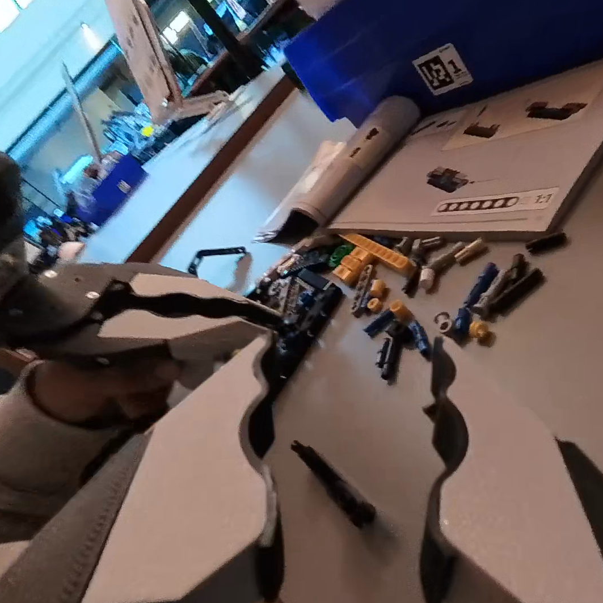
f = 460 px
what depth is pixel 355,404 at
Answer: approximately 219mm
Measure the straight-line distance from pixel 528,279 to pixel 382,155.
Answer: approximately 220mm
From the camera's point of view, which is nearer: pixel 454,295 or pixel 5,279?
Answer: pixel 454,295
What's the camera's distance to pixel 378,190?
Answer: approximately 351mm
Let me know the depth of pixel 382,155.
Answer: approximately 380mm
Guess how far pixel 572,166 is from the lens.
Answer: approximately 214mm
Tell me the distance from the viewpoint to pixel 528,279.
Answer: approximately 187mm
